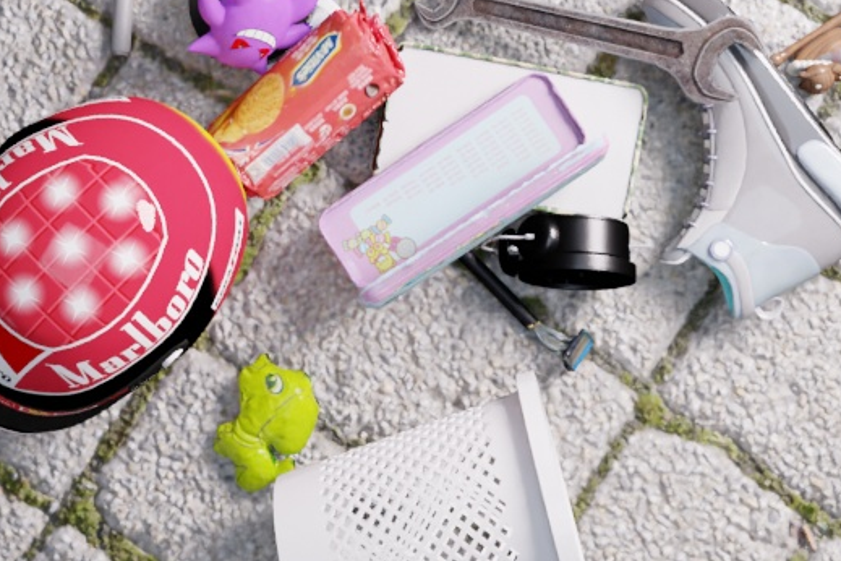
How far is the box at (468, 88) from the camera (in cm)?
116.4
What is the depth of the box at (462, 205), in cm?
109.1
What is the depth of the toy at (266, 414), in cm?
114.1
